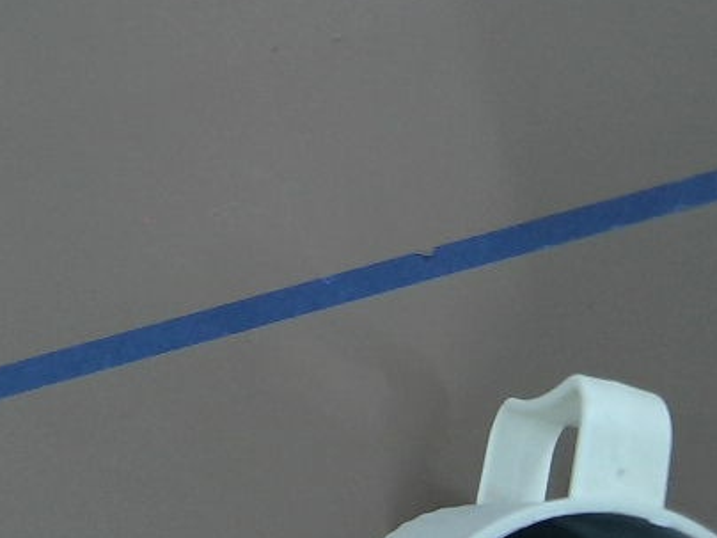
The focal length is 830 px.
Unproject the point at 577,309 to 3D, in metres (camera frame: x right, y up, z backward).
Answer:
(0.071, -0.013, -0.272)

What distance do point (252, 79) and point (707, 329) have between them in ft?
0.556

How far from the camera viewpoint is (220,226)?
268mm

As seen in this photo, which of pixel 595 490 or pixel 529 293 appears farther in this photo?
pixel 529 293

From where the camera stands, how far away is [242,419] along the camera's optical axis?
0.861ft

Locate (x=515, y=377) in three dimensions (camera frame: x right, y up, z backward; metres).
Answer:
(0.050, -0.035, -0.269)

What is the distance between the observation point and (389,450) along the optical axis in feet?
0.868

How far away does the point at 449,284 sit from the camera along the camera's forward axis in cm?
27.1

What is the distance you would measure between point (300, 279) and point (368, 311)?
2.4 centimetres

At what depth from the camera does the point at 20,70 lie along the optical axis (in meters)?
0.268

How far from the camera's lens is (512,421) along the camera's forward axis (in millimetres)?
240

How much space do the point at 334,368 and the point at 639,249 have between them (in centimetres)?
10.7

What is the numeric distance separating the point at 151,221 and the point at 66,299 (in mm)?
37

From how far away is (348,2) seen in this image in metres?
0.277

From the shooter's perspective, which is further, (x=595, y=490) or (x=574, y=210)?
(x=574, y=210)

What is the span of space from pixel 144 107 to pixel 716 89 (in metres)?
0.190

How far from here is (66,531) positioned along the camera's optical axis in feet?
0.839

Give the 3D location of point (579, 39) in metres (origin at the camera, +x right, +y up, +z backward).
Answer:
(0.073, 0.076, -0.281)

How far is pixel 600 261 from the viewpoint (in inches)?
10.80
